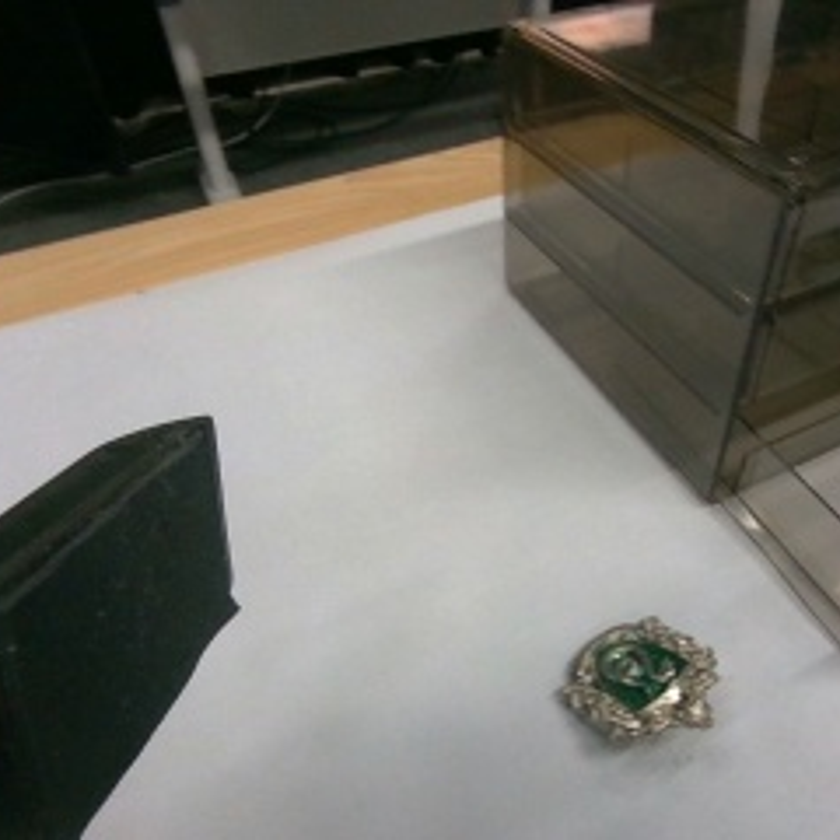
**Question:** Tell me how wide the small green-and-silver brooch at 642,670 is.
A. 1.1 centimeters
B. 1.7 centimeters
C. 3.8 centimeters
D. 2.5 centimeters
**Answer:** C.

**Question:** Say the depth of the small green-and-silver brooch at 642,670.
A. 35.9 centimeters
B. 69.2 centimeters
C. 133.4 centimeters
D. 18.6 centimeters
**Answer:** D.

